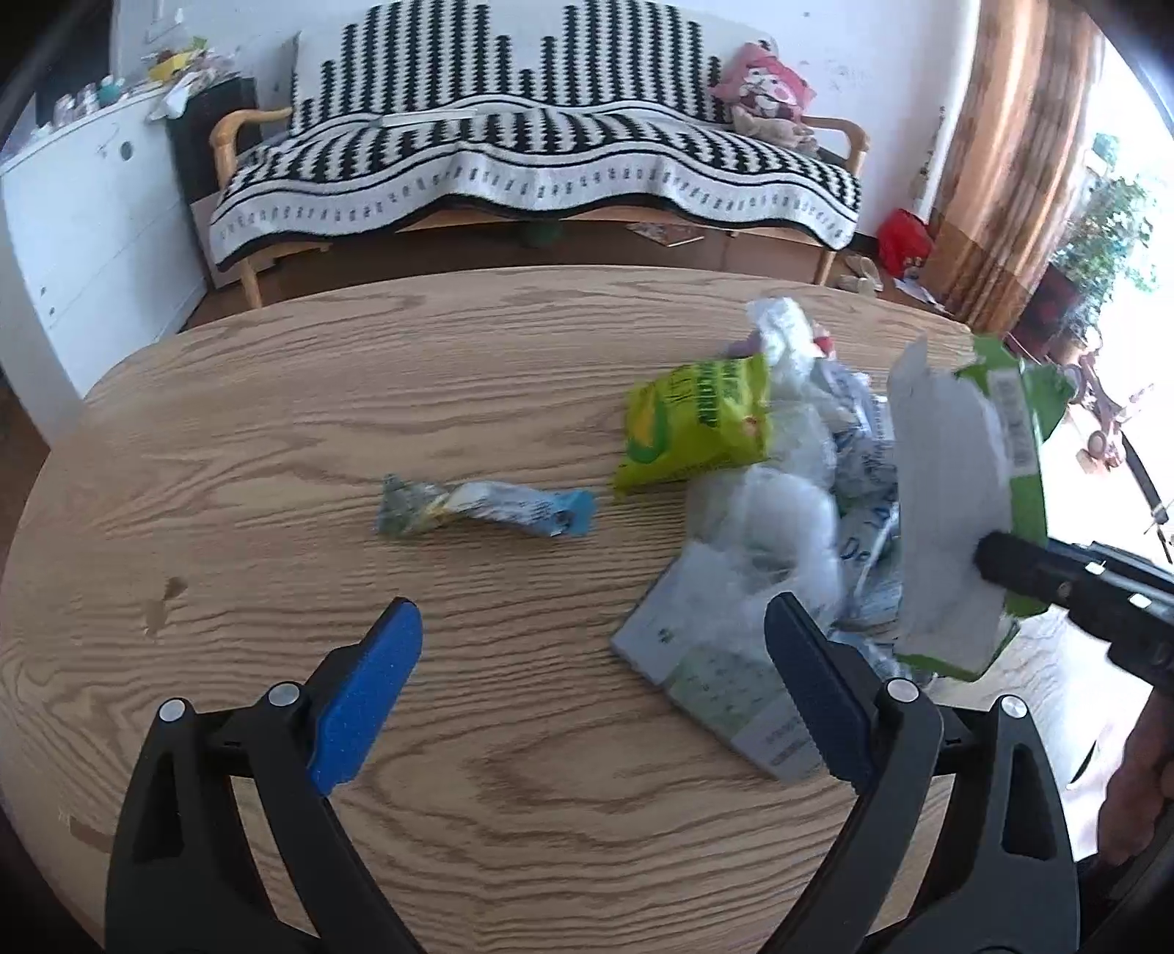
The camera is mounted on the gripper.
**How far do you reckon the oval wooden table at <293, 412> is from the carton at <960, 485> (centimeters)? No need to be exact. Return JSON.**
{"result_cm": 35}

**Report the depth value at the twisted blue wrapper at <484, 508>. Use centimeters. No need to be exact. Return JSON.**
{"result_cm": 20}

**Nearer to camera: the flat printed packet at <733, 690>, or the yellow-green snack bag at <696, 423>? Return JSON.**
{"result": "flat printed packet"}

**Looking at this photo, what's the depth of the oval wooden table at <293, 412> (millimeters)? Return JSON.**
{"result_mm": 245}

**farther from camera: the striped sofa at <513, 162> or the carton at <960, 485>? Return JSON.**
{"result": "striped sofa"}

